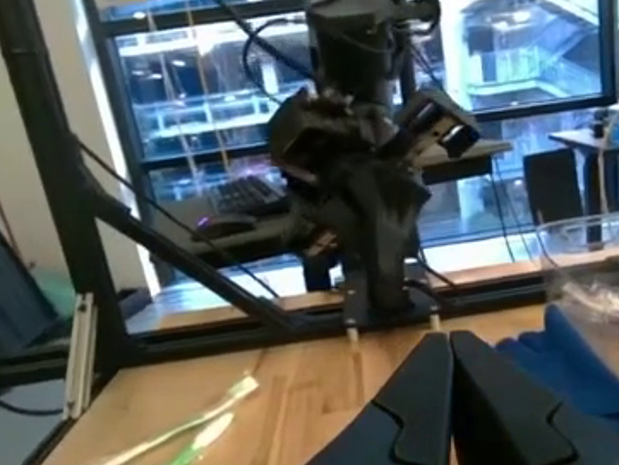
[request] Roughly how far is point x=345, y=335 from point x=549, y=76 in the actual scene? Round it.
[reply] 11ft.
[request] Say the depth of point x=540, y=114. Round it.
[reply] 11ft.
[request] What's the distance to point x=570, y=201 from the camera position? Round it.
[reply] 10ft.
